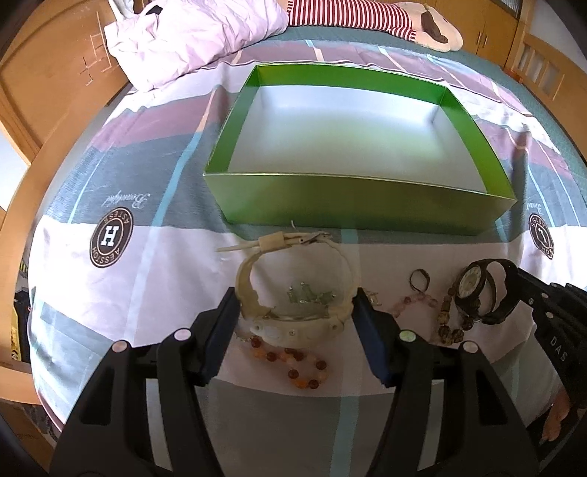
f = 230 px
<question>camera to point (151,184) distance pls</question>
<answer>243 mm</answer>
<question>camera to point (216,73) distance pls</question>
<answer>374 mm</answer>
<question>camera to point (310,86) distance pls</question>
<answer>259 mm</answer>
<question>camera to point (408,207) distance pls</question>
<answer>165 mm</answer>
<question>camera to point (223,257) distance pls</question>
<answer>197 mm</answer>
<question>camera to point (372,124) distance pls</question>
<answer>272 mm</answer>
